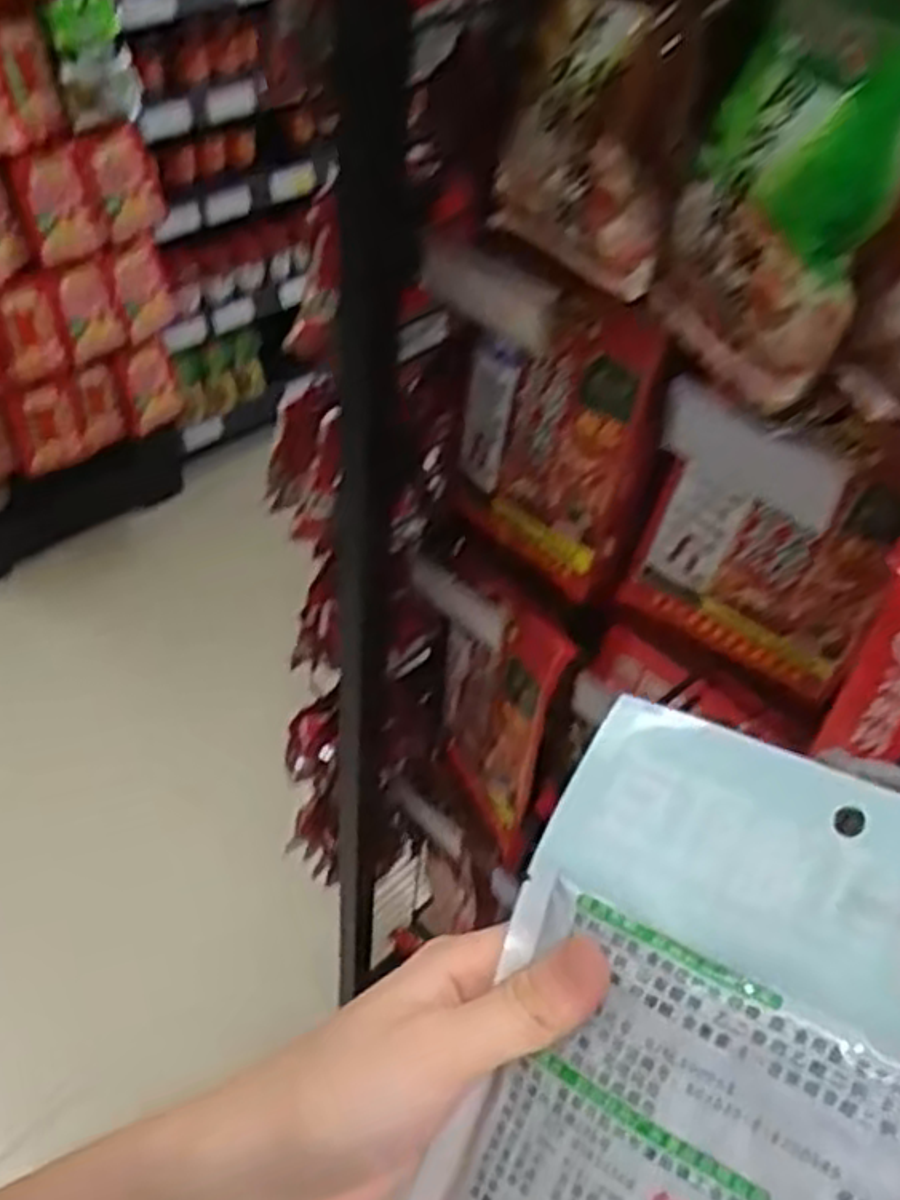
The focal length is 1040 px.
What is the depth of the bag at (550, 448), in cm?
73.9
